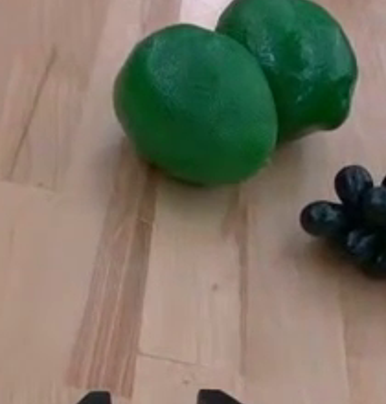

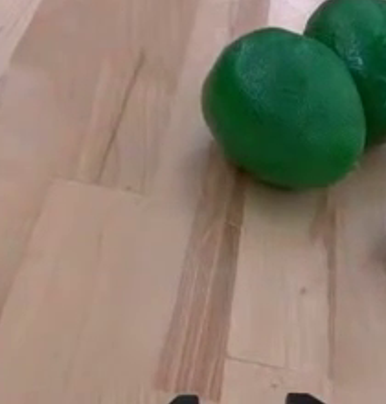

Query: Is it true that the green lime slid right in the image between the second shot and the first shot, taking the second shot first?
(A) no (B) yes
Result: (A) no
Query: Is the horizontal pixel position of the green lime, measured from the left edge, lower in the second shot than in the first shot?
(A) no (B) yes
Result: (A) no
